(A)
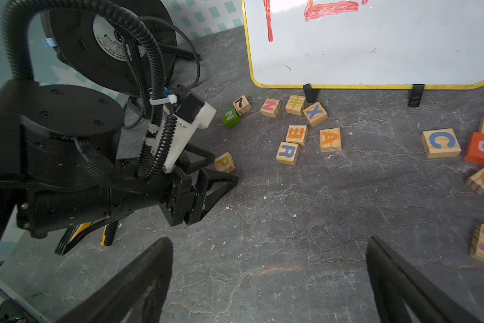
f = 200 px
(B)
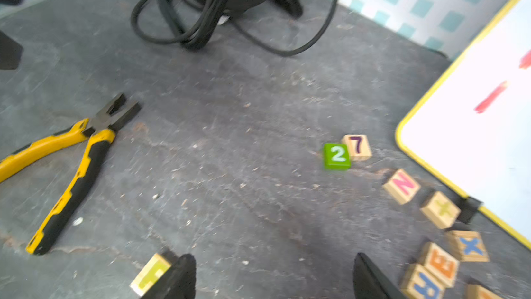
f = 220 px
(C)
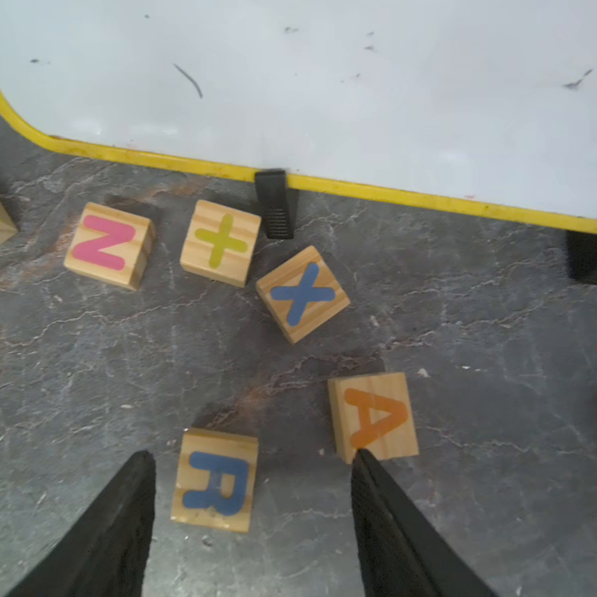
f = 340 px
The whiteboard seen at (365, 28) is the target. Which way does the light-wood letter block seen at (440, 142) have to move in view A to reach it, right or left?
Left
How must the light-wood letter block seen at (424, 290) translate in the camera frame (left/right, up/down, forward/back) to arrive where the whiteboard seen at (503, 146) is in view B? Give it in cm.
9.8 centimeters to the right; 13.3 centimeters up; 1.8 centimeters forward
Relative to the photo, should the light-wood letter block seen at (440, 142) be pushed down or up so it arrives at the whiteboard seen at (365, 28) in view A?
Up
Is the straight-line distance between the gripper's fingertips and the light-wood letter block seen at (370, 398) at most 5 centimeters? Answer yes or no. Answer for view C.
No
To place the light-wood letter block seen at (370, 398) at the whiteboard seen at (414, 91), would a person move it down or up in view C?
Up
